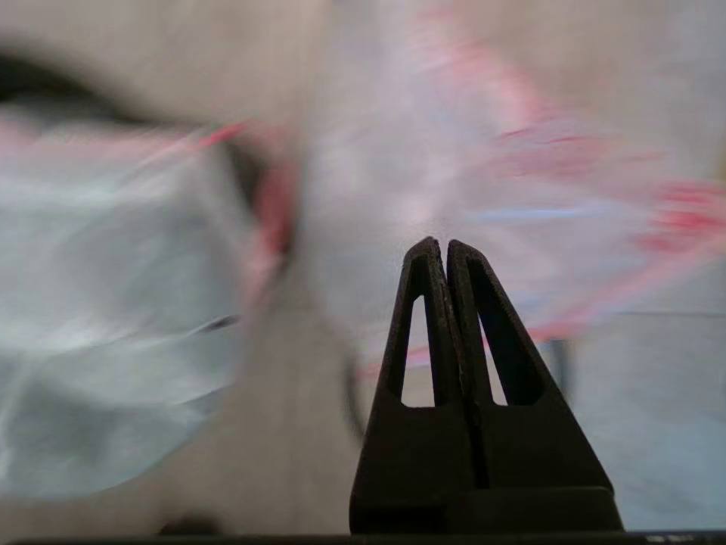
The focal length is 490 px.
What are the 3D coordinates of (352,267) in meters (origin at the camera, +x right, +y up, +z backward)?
(-0.009, 0.005, -0.444)

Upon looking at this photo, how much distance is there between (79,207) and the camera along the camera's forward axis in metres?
0.265

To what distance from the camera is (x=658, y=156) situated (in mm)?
478

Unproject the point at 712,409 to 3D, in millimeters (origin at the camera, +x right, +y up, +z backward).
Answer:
(409, -160, -530)

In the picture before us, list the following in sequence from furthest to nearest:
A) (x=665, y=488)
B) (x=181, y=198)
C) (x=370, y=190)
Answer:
1. (x=665, y=488)
2. (x=370, y=190)
3. (x=181, y=198)

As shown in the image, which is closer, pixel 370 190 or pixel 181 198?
pixel 181 198

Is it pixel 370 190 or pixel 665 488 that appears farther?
pixel 665 488

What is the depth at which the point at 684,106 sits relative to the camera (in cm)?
46.5

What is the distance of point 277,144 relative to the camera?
515 mm

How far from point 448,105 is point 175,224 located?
248 mm

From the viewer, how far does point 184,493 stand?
1.984ft

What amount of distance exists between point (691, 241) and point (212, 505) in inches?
23.10

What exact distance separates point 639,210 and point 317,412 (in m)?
0.413

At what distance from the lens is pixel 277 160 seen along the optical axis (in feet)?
1.705

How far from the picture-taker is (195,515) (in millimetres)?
609

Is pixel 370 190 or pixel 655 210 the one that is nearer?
pixel 655 210

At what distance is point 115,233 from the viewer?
269 mm

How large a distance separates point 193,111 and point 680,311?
0.568 metres

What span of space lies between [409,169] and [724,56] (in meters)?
0.346

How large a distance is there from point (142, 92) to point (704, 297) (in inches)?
25.27

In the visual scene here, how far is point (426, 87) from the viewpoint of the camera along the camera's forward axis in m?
0.408

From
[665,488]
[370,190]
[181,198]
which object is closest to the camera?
[181,198]

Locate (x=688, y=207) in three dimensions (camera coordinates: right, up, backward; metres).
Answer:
(0.194, 0.039, -0.272)
